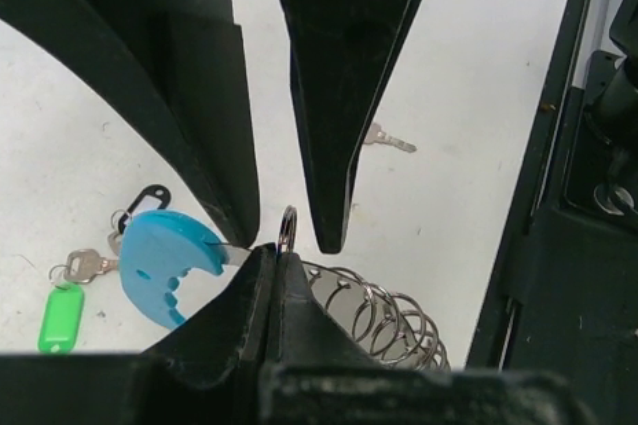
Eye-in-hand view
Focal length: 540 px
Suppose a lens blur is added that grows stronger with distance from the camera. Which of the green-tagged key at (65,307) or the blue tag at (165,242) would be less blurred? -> The blue tag.
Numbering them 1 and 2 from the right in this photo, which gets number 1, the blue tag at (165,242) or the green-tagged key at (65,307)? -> The blue tag.
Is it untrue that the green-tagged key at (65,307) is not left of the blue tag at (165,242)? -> Yes.
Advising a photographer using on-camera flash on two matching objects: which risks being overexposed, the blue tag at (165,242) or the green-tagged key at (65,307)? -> The blue tag.
